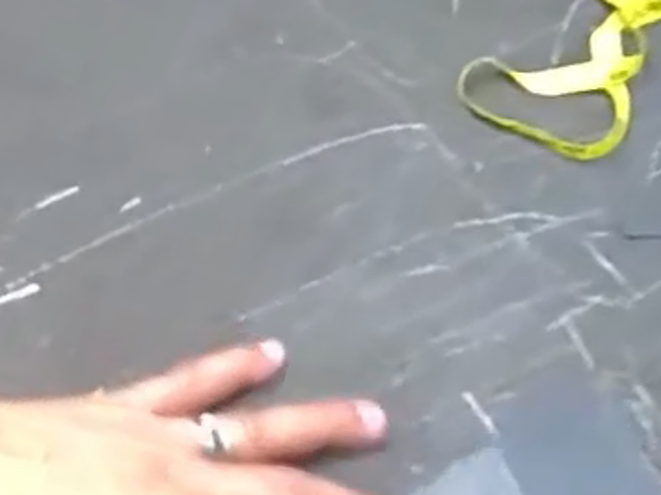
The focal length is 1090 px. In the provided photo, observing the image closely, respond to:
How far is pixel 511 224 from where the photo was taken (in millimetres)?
485

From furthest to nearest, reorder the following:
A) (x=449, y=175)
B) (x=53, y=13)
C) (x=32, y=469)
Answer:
(x=53, y=13) > (x=449, y=175) > (x=32, y=469)

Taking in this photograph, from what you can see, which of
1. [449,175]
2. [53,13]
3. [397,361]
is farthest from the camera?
[53,13]

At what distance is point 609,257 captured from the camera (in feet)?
1.57

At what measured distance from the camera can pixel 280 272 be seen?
45.9cm

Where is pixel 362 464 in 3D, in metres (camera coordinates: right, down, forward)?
(0.011, 0.079, 0.408)

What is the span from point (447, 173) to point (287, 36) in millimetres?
112

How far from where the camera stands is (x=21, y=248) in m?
0.46

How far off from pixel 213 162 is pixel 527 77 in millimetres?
160

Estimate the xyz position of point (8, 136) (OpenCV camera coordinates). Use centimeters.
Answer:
(-15.2, -5.2, 50.1)

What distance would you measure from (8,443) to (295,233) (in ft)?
0.54

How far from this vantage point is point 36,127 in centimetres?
50.9

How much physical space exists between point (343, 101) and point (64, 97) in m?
0.14

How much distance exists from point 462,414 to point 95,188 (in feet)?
0.61

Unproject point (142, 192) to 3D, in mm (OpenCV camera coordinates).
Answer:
(-84, -24, 480)

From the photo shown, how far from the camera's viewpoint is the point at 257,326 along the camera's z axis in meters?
0.45

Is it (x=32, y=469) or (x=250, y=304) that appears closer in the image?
(x=32, y=469)

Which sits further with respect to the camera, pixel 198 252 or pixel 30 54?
pixel 30 54

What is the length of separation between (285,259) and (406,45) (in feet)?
0.47

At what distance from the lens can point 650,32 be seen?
0.55 metres

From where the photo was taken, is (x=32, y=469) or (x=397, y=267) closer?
(x=32, y=469)

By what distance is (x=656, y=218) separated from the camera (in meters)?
0.49

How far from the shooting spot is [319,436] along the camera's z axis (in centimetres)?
40.3
